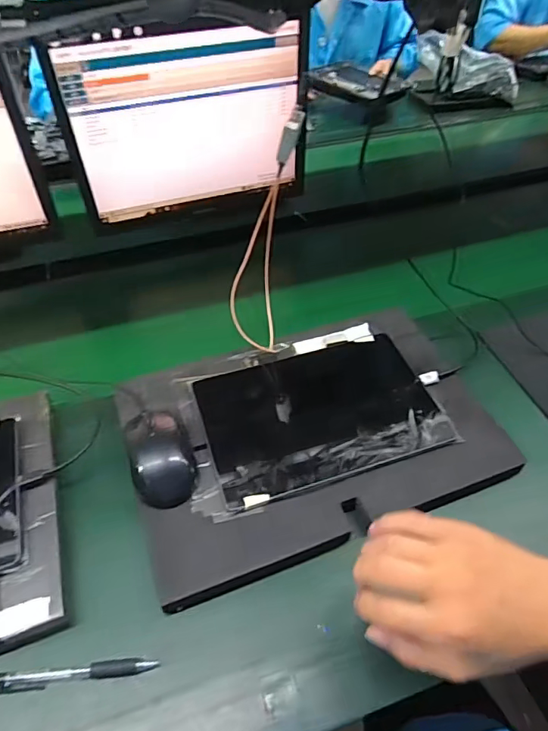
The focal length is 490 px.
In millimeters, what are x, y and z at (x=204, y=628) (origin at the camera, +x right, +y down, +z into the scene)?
(-61, 231, 437)

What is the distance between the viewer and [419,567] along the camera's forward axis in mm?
336

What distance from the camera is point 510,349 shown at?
67.0cm

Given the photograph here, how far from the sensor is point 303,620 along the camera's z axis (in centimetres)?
43.6

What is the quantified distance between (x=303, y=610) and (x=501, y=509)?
23.5 cm

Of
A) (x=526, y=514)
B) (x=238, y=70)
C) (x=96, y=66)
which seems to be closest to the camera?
(x=526, y=514)

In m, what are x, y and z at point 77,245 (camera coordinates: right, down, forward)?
(-0.320, -0.195, 0.784)

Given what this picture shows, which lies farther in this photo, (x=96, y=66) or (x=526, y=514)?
(x=96, y=66)

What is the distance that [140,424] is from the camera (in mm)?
509

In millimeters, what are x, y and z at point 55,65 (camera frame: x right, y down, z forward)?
(-274, -376, 598)

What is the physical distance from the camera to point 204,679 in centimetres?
40.6

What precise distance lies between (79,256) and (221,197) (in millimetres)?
255

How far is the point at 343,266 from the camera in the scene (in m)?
1.57

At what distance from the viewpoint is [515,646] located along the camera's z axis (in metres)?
0.32

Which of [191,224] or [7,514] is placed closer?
[7,514]

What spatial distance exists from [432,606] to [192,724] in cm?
21.1

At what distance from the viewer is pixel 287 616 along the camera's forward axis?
43.9 centimetres

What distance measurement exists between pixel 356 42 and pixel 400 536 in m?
1.41

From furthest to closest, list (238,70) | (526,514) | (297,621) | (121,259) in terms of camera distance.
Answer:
(121,259)
(238,70)
(526,514)
(297,621)

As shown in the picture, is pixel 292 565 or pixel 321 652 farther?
pixel 292 565

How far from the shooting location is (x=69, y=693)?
396 mm

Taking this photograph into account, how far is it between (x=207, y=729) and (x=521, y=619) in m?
0.24

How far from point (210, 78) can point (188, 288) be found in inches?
13.37
